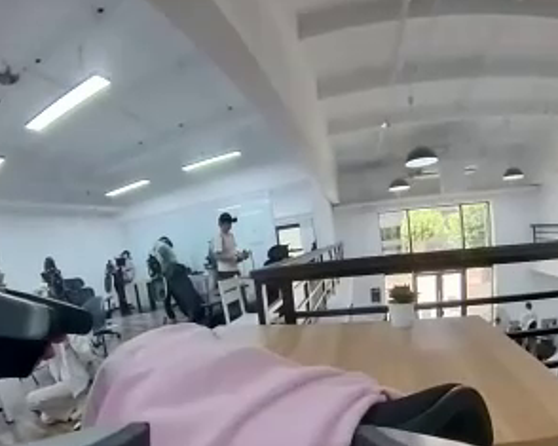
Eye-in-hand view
Input: The point at (135,99) and the point at (171,150): which of them is farther from the lens?
Output: the point at (171,150)
Input: The point at (116,306) and the point at (137,69): which of them is farther from the lens?
Output: the point at (116,306)
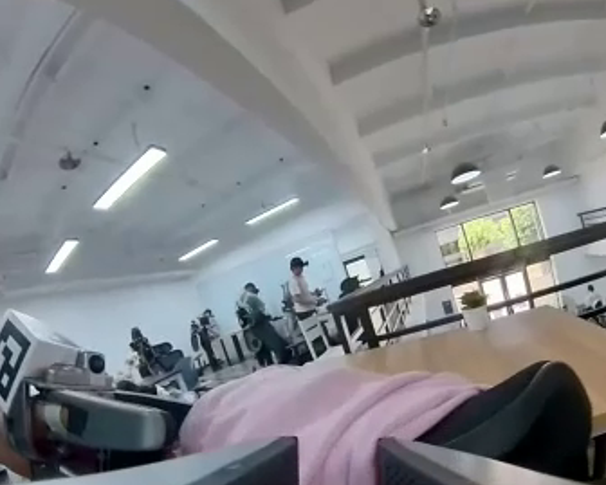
Input: The point at (244,150) and the point at (109,269): which of them is farther from the lens?
Output: the point at (109,269)
Input: The point at (444,242) and the point at (339,83): which of them is farther from the lens?
Output: the point at (444,242)
